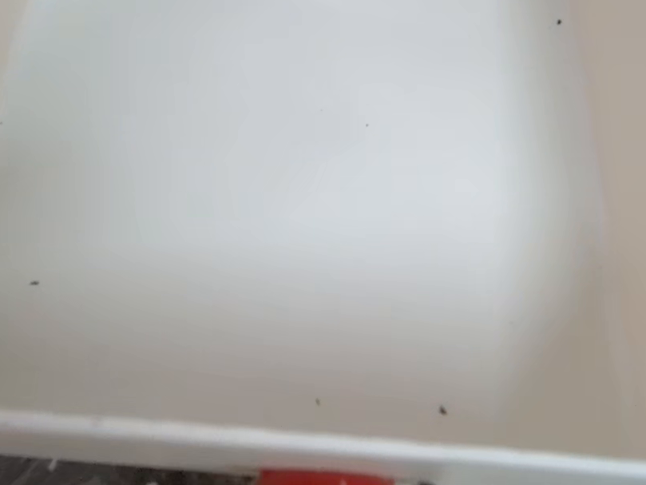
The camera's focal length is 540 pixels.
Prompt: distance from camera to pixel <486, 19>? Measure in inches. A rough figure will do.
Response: About 8 in

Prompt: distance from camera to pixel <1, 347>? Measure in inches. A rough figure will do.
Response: About 5 in

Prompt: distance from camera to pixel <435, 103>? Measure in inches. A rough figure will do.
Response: About 7 in

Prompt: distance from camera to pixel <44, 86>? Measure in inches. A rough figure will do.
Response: About 6 in

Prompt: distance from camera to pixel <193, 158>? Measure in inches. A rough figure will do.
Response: About 6 in

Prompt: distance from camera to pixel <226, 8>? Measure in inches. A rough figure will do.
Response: About 7 in

